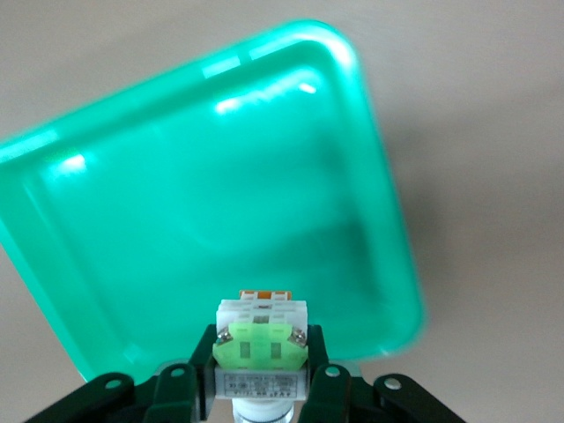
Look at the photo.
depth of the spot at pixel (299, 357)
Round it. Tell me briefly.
The spot at pixel (299, 357) sits 14 cm from the camera.
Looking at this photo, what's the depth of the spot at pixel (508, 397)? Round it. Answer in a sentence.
The camera sees the spot at pixel (508, 397) at a depth of 32 cm.
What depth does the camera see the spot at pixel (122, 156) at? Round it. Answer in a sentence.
Seen from the camera, the spot at pixel (122, 156) lies at a depth of 29 cm.
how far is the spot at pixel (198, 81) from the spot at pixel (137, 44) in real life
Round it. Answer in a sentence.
A straight line from the spot at pixel (137, 44) to the spot at pixel (198, 81) would be 7 cm long.
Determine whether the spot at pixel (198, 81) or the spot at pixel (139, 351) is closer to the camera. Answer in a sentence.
Depth-wise, of the spot at pixel (198, 81) and the spot at pixel (139, 351), the nearer is the spot at pixel (198, 81).
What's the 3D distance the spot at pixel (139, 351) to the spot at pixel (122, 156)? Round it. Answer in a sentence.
The real-world distance between the spot at pixel (139, 351) and the spot at pixel (122, 156) is approximately 20 cm.
